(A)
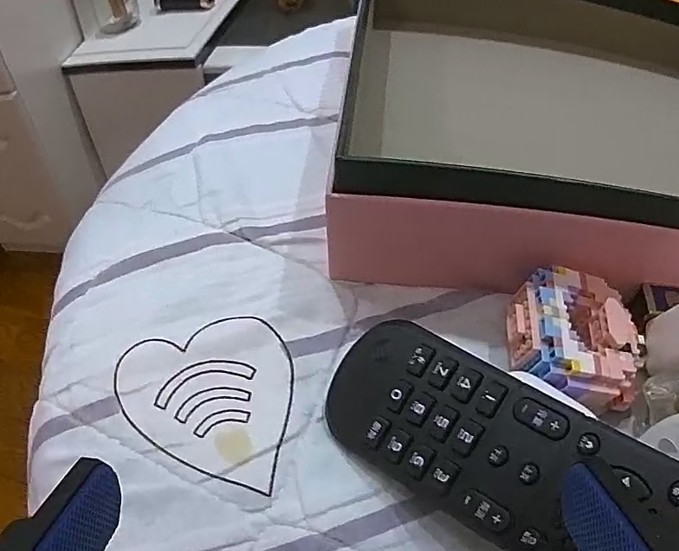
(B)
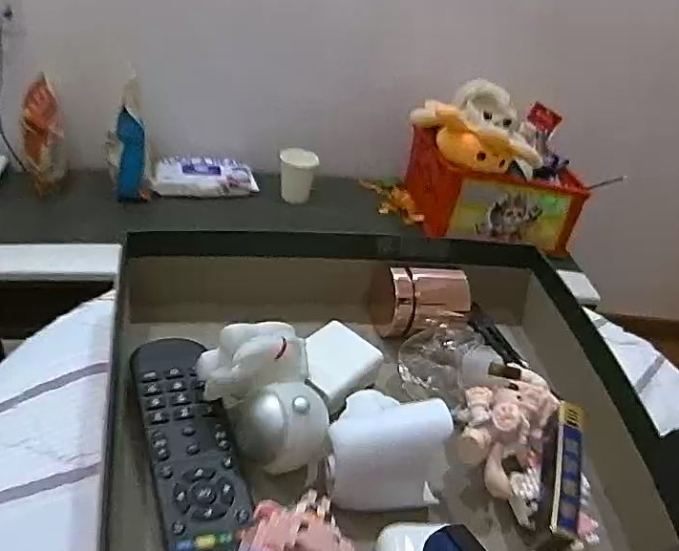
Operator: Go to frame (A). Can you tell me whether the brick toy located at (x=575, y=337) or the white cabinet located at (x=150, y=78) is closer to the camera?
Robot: The brick toy.
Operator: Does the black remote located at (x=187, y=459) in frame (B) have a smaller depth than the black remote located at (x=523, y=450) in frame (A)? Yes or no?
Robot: No.
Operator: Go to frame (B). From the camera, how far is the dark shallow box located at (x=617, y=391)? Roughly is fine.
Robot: 316 millimeters.
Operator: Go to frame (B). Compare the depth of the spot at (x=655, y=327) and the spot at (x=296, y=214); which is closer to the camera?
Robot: The spot at (x=296, y=214).
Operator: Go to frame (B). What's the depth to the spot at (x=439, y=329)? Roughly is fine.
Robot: 348 millimeters.
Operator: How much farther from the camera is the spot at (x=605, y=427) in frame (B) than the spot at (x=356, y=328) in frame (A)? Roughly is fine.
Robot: 126 millimeters.
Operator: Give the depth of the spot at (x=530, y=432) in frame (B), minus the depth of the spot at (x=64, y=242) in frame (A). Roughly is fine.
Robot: -847 millimeters.
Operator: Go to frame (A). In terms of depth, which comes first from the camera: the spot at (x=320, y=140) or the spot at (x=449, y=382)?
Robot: The spot at (x=449, y=382).
